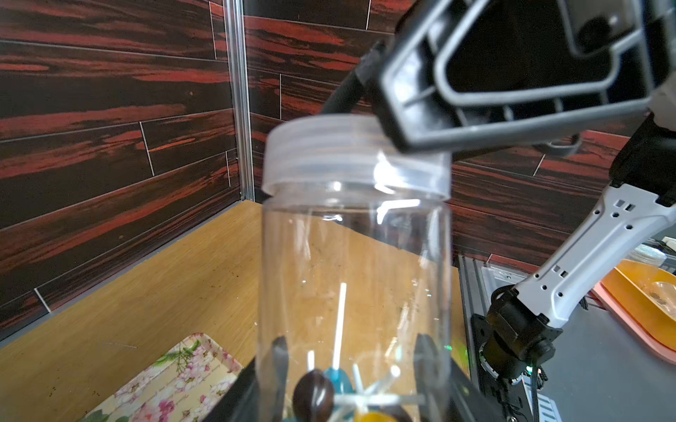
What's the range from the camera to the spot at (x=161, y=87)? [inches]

19.3

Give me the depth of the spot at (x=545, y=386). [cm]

41.0

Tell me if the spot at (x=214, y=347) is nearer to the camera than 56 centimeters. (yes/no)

yes

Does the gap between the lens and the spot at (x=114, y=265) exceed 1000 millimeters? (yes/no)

no

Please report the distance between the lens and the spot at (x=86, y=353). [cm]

35.7

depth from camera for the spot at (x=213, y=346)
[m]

0.385

